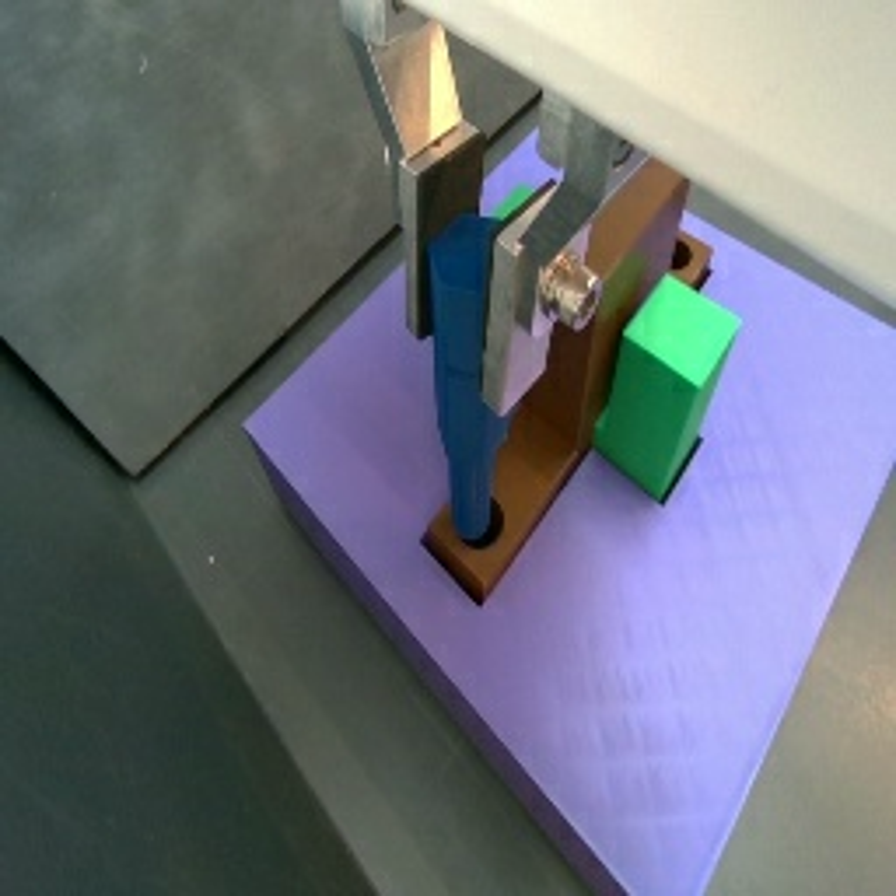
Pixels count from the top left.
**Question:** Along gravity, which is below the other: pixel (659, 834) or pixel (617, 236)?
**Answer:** Pixel (659, 834)

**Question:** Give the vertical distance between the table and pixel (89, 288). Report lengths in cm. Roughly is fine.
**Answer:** 6 centimeters

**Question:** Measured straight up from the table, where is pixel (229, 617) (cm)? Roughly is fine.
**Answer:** 0 centimeters

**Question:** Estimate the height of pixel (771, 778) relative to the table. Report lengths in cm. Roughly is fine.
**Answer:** 0 centimeters

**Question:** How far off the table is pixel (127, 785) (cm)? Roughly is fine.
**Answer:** 9 centimeters

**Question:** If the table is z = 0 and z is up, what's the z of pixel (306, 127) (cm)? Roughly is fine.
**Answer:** 6 centimeters

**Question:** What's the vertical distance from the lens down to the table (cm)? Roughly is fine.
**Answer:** 26 centimeters

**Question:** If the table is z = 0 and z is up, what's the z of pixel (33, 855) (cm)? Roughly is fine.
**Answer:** 12 centimeters

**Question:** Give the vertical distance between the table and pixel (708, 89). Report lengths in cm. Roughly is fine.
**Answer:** 22 centimeters

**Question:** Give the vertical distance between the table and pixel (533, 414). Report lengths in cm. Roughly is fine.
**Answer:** 6 centimeters

